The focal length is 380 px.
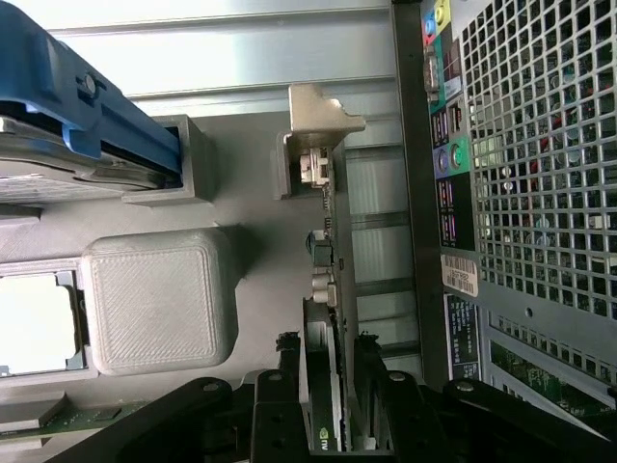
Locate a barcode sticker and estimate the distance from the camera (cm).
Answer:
[464, 274], 18.8 cm

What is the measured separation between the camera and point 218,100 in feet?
0.712

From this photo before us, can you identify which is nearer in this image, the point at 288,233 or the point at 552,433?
the point at 552,433

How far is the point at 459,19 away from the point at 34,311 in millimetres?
251

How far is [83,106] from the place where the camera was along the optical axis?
0.085 m

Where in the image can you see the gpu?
(329, 288)

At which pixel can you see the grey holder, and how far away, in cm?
(198, 166), 18.2 cm

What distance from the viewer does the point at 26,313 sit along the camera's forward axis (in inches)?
7.64

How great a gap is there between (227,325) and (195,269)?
1.4cm

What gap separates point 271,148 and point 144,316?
0.155 metres

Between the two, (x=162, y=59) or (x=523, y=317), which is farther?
(x=162, y=59)

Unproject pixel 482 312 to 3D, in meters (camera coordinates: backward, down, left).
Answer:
(-0.212, 0.043, -0.098)

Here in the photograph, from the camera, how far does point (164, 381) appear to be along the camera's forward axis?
213 millimetres

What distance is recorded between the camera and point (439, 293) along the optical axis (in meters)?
0.214

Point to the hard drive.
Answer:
[49,168]

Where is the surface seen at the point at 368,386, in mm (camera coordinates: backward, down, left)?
(-109, 43, -18)

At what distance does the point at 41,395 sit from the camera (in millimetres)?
208

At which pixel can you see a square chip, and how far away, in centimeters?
(35, 323), 19.4 centimeters

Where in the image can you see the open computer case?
(539,193)

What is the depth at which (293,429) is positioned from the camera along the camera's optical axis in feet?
0.260

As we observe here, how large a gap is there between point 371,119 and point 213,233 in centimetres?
16.7

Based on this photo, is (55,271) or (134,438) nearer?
(134,438)

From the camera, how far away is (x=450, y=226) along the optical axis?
0.197m
